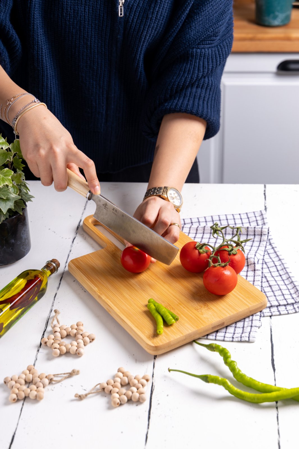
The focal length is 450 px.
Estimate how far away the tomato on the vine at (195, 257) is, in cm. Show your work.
Edge pixels: (179, 253), (211, 253)
True span ≈ 7.1 cm
Apparent span = 211 − 179 = 32 px
Distance from the camera = focal length × true span ÷ apparent span = 450 × 7.1 ÷ 32 = 99.8 cm
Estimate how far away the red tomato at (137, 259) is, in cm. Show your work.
Edge pixels: (122, 252), (147, 268)
True span ≈ 6.8 cm
Apparent span = √((147 − 122)² + (268 − 252)²) = 30 px
Distance from the camera = focal length × true span ÷ apparent span = 450 × 6.8 ÷ 30 = 102.0 cm
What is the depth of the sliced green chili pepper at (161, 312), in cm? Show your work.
Edge pixels: (151, 298), (173, 323)
True span ≈ 6.7 cm
Apparent span = √((173 − 151)² + (323 − 298)²) = 33 px
Distance from the camera = focal length × true span ÷ apparent span = 450 × 6.7 ÷ 33 = 91.4 cm
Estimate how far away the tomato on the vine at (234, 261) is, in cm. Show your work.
Edge pixels: (217, 249), (243, 268)
True span ≈ 7.1 cm
Apparent span = √((243 − 217)² + (268 − 249)²) = 32 px
Distance from the camera = focal length × true span ÷ apparent span = 450 × 7.1 ÷ 32 = 99.8 cm
